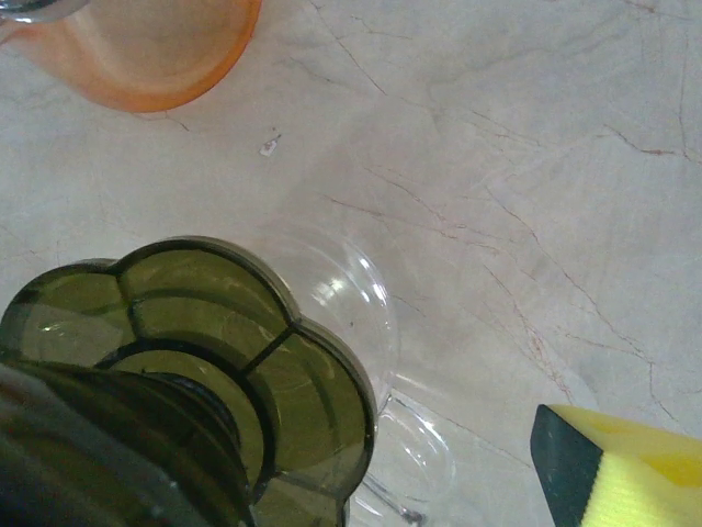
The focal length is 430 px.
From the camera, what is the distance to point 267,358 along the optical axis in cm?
9.7

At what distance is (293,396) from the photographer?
0.320ft

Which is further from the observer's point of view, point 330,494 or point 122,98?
point 122,98

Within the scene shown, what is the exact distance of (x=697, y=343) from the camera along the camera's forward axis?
0.599ft

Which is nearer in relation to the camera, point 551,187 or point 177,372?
point 177,372

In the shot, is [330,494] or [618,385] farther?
[618,385]

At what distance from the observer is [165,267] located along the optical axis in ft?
0.31

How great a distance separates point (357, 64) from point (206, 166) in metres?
0.08

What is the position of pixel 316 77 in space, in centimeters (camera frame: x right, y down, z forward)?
(-1.2, -7.9, 18.2)

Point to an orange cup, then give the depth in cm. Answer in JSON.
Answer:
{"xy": [143, 49], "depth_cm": 18.6}

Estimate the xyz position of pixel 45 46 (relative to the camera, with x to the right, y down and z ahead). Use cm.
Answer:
(-13.5, -9.8, 19.2)

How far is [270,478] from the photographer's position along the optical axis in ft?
0.33

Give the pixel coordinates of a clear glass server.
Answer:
(422,450)

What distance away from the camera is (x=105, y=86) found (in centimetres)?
19.0

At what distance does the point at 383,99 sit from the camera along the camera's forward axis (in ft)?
0.59

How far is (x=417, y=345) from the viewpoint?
196 mm

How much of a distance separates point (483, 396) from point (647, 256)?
0.09m

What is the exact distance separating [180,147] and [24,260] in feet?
0.33

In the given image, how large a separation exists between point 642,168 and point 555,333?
7.6 cm
